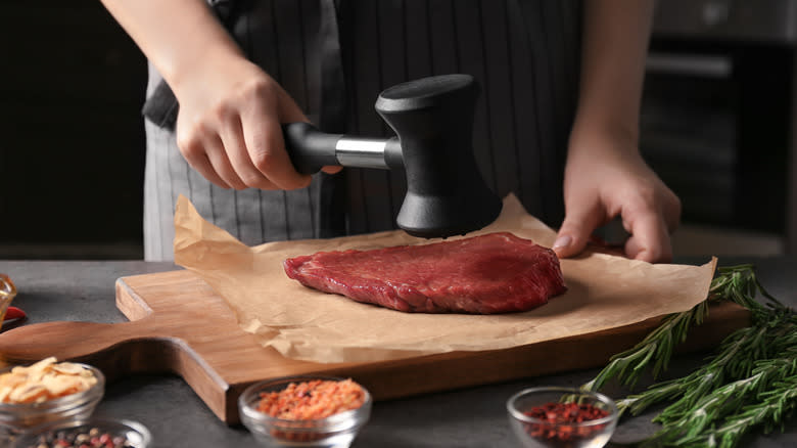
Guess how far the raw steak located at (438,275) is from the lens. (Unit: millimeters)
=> Its depth is about 921 mm.
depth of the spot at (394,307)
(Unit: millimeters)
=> Maybe 901 mm.
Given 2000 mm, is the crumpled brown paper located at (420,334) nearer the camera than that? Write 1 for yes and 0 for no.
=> 1
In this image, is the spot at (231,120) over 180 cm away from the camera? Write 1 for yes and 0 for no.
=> 0
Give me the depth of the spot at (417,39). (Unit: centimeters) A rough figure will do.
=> The spot at (417,39) sits about 110 cm away.
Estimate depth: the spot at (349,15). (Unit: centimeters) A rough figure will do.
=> 107 cm from the camera.
